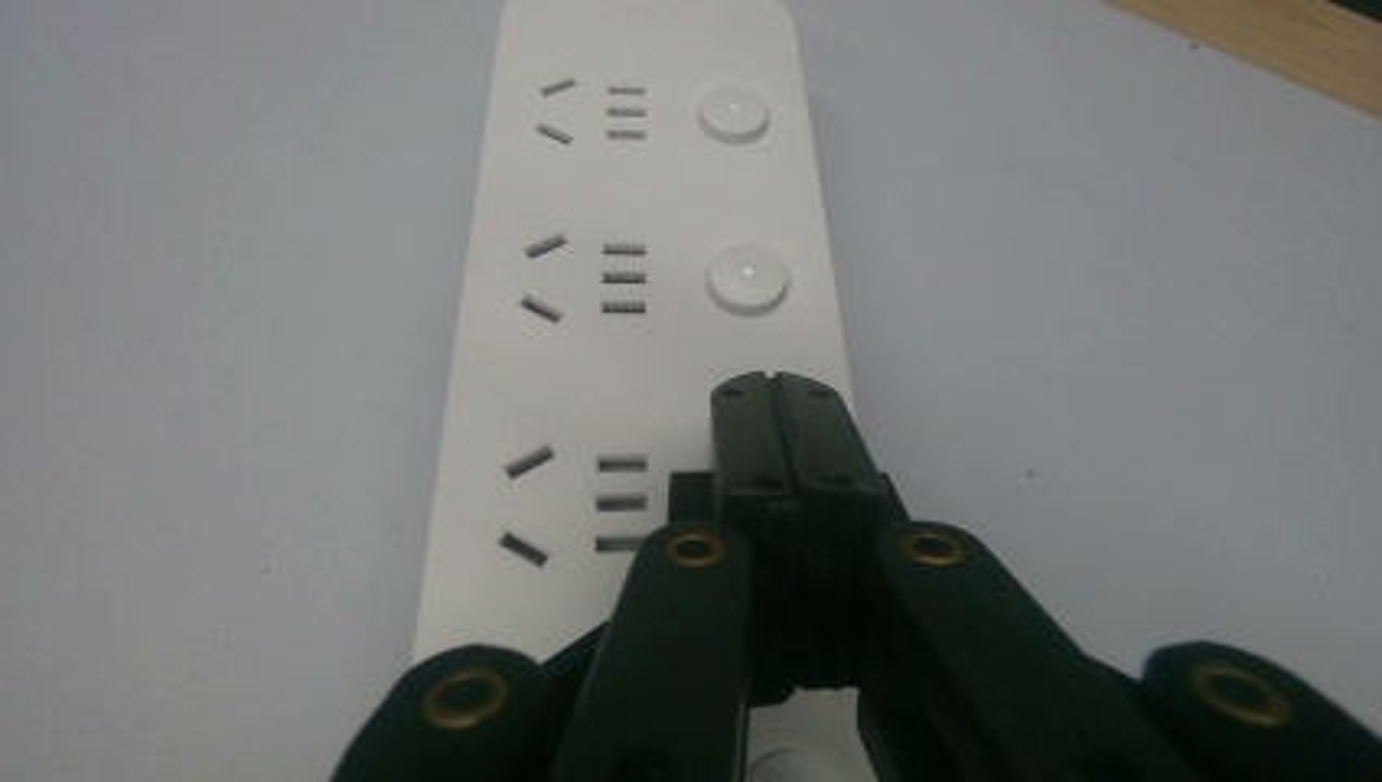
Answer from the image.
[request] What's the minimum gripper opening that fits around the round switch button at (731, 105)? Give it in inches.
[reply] Probably around 0.6in.
